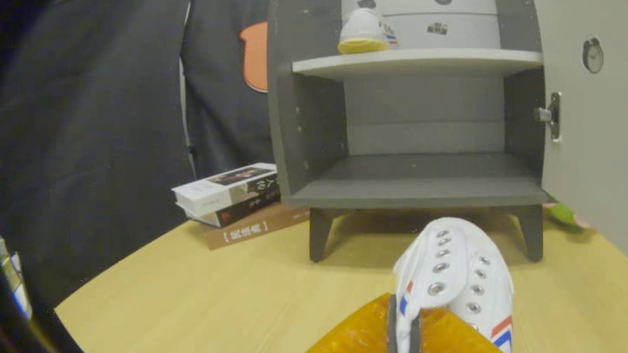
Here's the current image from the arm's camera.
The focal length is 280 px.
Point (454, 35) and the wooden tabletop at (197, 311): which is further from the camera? point (454, 35)
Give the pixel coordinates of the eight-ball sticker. no eight-ball sticker in this image
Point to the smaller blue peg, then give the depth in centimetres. not visible
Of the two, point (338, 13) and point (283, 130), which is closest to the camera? point (283, 130)
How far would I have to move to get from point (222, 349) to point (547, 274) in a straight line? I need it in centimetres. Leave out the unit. 39.5
